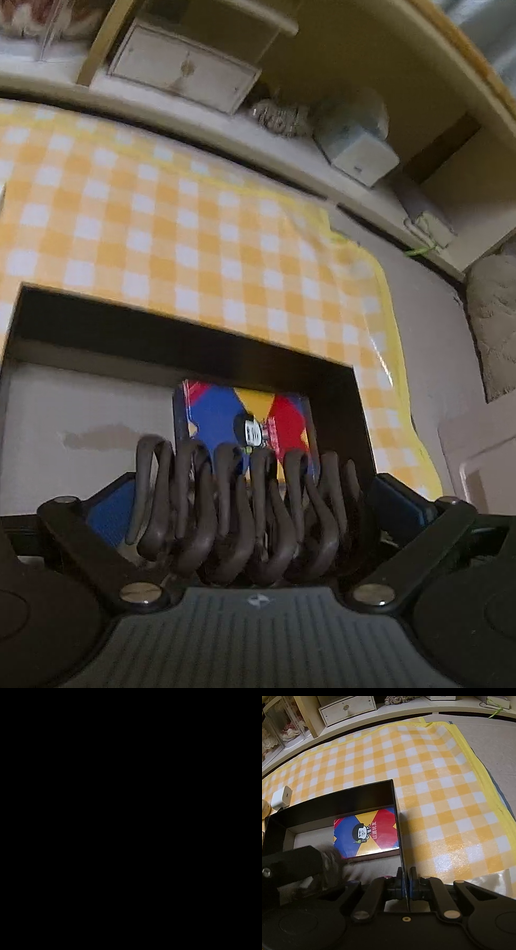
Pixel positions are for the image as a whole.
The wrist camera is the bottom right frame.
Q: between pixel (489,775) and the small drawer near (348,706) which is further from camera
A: small drawer near (348,706)
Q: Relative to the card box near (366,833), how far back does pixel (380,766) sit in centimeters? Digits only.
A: 6.9
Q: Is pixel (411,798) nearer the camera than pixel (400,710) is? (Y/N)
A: Y
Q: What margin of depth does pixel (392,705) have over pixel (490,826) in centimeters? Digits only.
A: 23.8
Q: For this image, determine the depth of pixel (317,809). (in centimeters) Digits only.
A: 19.6
